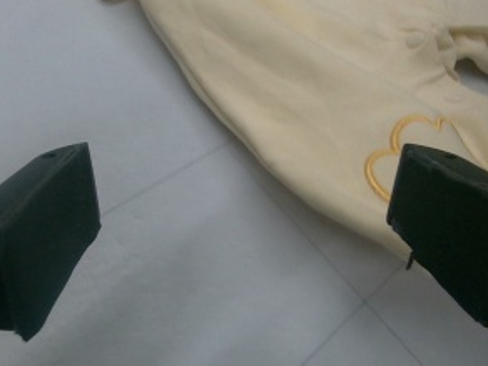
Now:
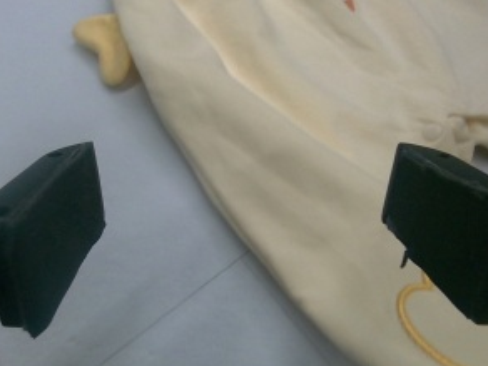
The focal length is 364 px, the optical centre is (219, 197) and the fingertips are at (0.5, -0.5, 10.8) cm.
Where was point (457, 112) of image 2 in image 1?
[441, 23]
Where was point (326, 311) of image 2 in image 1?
[295, 173]
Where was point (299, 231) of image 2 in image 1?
[275, 107]
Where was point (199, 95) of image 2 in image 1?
out of view
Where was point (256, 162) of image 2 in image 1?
[236, 50]
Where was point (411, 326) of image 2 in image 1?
[376, 183]
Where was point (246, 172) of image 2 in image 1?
[226, 59]
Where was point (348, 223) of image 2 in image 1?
[322, 100]
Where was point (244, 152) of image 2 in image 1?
[226, 42]
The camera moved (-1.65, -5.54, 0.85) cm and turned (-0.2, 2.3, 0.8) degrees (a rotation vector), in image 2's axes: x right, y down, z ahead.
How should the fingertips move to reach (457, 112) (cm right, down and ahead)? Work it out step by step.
In image 1: (441, 23)
Lens distortion: small
Corrected for the turn = (441, 23) rotated by (0.2, -2.3, -0.8) degrees = (419, 23)
Shift in y = 23 − 112 = -89 px
Pixels from centre = 23 − 197 = -174 px
Depth = (focal length × move down − pixels from centre × move ahead) / shift = (364 × (-5.54) − (-174) × 0.85) / (-89) = (-2016.56 − (-147.9)) / (-89) = -1868.66 / (-89) = 21.0 cm
Right of the camera ≈ 13.9 cm
Down from the camera ≈ -4.9 cm
Offset = (right, down, depth) − fingertips = (13.9, -4.9, 21.0) − (0.5, -0.5, 10.8) = (13.4, -4.4, 10.2) cm
Between the fingers? no
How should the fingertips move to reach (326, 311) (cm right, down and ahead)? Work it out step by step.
In image 1: (295, 173)
Lens distortion: small
Corrected for the turn = (295, 173) rotated by (0.2, -2.3, -0.8) degrees = (280, 171)
Shift in y = 171 − 311 = -140 px
Pixels from centre = 171 − 197 = -26 px
Depth = (focal length × move down − pixels from centre × move ahead) / shift = (364 × (-5.54) − (-26) × 0.85) / (-140) = (-2016.56 − (-22.1)) / (-140) = -1994.46 / (-140) = 14.2 cm
Right of the camera = (x − centre x) × depth / focal length = (326 − 219) × 14.2 / 364 = 4.2 cm
Down from the camera = (y − centre y) × depth / focal length = (311 − 197) × 14.2 / 364 = 4.4 cm
Offset = (right, down, depth) − fingertips = (4.2, 4.4, 14.2) − (0.5, -0.5, 10.8) = (3.7, 4.9, 3.4) cm
Between the fingers? no
